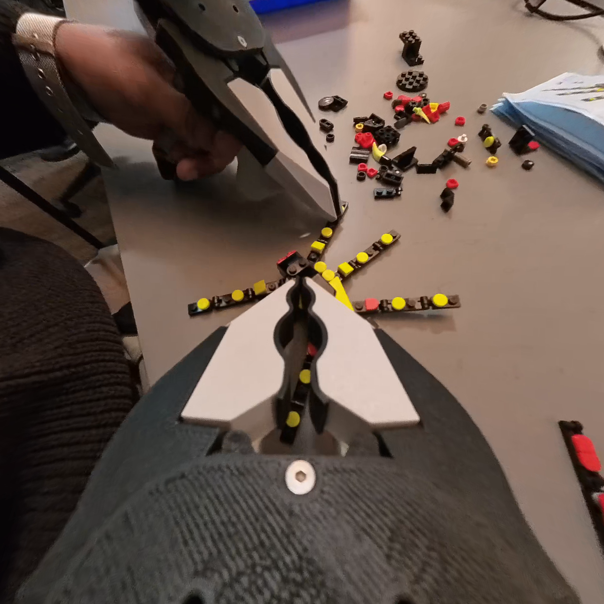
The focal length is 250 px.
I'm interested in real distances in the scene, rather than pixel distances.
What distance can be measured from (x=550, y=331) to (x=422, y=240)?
0.097 metres

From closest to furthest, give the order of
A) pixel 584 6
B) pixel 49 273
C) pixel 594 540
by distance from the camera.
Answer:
pixel 594 540, pixel 49 273, pixel 584 6

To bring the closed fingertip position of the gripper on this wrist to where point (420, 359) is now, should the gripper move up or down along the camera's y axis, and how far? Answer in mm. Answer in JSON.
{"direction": "down", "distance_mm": 50}

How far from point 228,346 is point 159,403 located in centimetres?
2.6

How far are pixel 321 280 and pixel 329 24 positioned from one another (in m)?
0.386

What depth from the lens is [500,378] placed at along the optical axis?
15.0 cm

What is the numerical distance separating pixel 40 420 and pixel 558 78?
19.22 inches

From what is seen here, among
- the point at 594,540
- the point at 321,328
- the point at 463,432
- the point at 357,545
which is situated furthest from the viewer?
the point at 594,540

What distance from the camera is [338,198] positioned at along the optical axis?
19.3 cm

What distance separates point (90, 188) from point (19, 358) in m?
1.509

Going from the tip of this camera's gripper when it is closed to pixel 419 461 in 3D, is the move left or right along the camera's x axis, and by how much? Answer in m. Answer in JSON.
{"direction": "right", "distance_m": 0.026}

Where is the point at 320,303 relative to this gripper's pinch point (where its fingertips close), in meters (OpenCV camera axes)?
(0.008, 0.015, -0.044)

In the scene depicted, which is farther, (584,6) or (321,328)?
(584,6)

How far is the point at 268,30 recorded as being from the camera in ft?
1.087

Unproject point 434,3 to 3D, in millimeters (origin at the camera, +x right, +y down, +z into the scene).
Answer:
(174, -393, 333)

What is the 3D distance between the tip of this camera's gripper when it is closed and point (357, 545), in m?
0.124

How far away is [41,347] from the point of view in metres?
0.130

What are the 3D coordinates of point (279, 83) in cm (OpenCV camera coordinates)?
(-1.5, -14.4, 16.7)

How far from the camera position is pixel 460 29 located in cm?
30.5

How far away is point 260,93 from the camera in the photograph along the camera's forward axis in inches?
5.91

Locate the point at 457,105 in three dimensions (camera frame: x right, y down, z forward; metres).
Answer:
(0.154, -0.193, 0.250)

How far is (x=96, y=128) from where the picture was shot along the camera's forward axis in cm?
27.0

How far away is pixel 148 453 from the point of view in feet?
0.187

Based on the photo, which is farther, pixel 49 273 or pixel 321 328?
pixel 49 273

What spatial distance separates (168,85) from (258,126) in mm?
69

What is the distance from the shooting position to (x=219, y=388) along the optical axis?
2.83 inches
